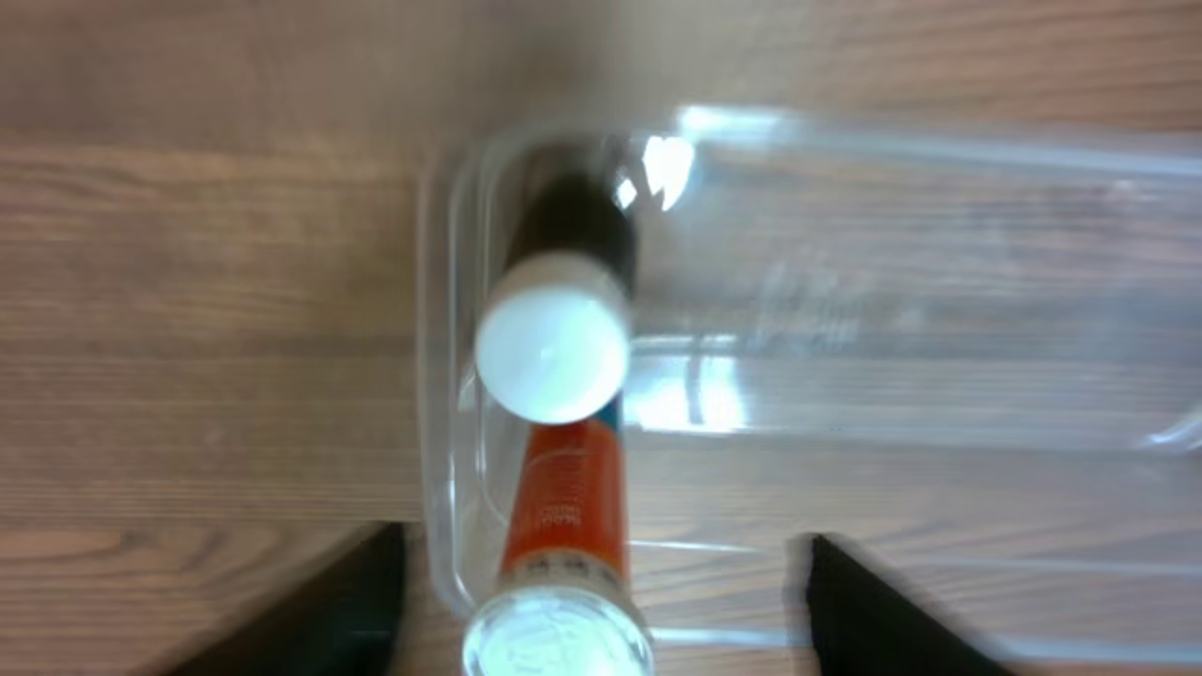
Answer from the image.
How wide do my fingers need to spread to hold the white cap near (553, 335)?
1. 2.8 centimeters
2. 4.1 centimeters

1

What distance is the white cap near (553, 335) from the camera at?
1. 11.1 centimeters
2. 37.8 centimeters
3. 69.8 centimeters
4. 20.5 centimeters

1

